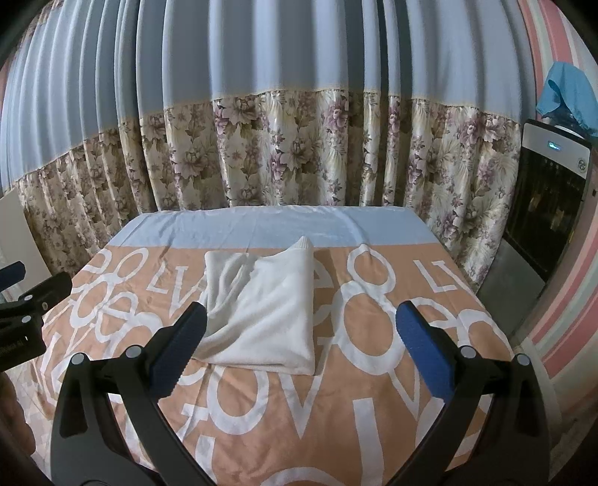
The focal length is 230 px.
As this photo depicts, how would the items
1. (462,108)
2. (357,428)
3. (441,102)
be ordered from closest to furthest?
(357,428)
(462,108)
(441,102)

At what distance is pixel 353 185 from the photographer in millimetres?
897

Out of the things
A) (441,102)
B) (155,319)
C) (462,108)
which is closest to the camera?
(155,319)

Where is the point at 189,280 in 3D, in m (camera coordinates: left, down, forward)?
(0.238, 0.090, 0.454)

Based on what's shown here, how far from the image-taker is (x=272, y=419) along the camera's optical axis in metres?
0.22

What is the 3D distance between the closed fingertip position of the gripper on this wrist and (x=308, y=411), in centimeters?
20.5

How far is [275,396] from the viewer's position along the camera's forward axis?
248 mm

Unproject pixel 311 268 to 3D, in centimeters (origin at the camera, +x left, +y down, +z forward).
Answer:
(-2.1, 5.2, 40.8)

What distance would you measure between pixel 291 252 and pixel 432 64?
0.85 meters

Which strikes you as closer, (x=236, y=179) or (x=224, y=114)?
(x=224, y=114)

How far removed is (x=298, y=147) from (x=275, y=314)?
69.2cm

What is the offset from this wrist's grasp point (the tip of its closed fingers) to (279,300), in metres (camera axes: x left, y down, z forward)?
(0.031, 0.056, 0.212)

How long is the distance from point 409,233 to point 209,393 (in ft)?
1.95

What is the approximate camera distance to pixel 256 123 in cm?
84.2

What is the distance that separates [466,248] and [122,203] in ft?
5.45

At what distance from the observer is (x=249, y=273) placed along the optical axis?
0.41 m

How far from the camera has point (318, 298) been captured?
40.7 centimetres

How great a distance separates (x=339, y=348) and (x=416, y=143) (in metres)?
0.76

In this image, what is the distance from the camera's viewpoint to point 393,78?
626mm

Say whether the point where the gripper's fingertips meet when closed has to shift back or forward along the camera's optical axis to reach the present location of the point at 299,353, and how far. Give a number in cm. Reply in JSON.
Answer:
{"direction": "forward", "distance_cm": 15.4}

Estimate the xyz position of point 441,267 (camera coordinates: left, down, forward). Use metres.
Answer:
(-0.327, 0.066, 0.456)

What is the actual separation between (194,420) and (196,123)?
977 millimetres

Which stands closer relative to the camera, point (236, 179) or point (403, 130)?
point (403, 130)

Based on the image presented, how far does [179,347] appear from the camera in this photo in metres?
0.08

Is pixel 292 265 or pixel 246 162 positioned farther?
pixel 246 162

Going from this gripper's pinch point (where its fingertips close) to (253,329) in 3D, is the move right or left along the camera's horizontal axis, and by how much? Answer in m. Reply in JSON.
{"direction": "left", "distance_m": 0.067}

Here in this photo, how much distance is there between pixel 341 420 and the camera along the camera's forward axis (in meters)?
0.21
